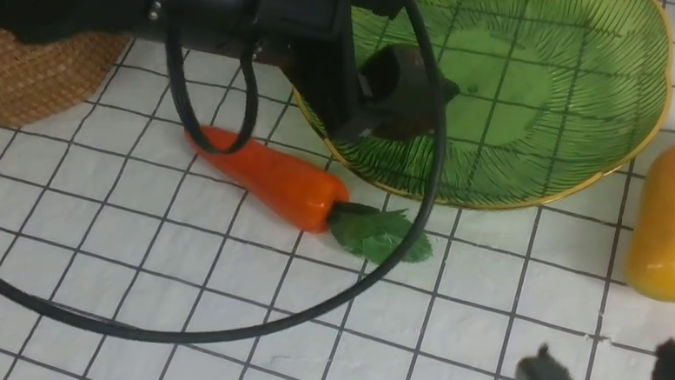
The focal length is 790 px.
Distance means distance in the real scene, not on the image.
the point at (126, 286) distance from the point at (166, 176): 0.088 m
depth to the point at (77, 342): 0.496 m
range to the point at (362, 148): 0.546 m
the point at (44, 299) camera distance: 0.514 m
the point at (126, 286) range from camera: 0.515 m
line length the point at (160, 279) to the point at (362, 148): 0.164 m
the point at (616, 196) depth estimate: 0.519 m
